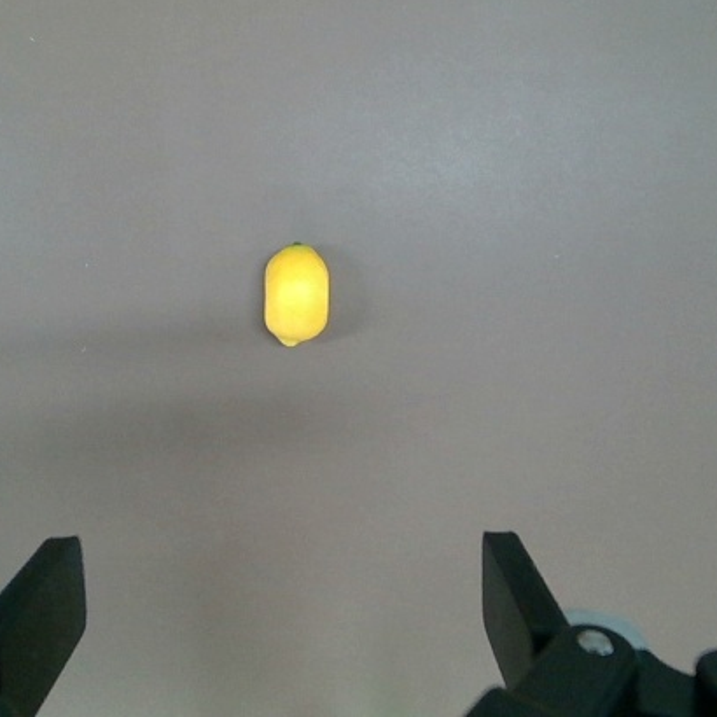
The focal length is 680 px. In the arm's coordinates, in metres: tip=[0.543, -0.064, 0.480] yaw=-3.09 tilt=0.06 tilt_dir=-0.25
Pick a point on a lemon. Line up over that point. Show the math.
Lemon: pixel (298, 270)
Where the gripper would land: (338, 312)
Offset right in the picture ≈ -0.033 m
Offset up in the picture ≈ 0.043 m
Picture right, in the arm's axes = (cos(yaw), sin(yaw)) = (cos(-3.09), sin(-3.09)) = (-0.999, -0.052)
Picture up, in the arm's axes = (-sin(yaw), cos(yaw)) = (0.052, -0.999)
Move = offset right × picture right + offset up × picture up = -0.033 × (-0.999, -0.052) + 0.043 × (0.052, -0.999) = (0.035, -0.041) m
Target = tip + move = (0.543, -0.064) + (0.035, -0.041) = (0.578, -0.105) m
Length of the move = √(0.035² + (-0.041)²) = 0.054 m
Lined up before moving (within 0.02 m)? 0.054 ≥ 0.02, so no
